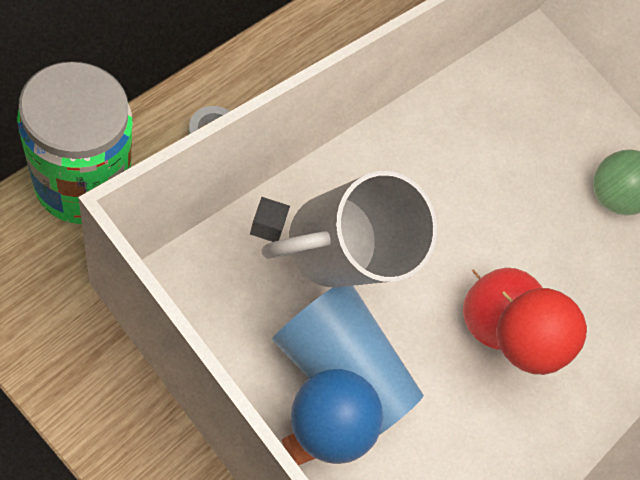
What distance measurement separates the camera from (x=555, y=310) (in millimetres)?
545

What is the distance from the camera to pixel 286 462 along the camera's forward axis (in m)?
0.420

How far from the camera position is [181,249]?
2.062 feet

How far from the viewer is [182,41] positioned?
129.1 cm

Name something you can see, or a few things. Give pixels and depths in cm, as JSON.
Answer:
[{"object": "cup", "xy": [351, 348], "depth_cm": 55.4}, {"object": "mug", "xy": [370, 228], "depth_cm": 57.7}]

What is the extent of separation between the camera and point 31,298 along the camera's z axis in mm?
585

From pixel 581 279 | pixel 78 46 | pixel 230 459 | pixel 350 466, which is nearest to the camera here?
pixel 230 459

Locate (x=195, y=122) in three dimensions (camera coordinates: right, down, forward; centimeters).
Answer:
(-11.3, -10.7, 66.0)

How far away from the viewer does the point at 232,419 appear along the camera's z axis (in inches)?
17.89

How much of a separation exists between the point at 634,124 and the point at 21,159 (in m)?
0.932

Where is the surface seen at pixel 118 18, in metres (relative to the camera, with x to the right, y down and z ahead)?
(-0.302, -0.331, 1.087)

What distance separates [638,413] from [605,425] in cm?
3.9

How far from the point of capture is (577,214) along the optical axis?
0.748 meters

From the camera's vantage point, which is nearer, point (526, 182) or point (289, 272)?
point (289, 272)

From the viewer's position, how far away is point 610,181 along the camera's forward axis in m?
0.716

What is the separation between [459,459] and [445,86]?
1.245ft

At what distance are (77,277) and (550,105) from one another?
52.3 centimetres

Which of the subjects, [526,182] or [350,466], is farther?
[526,182]
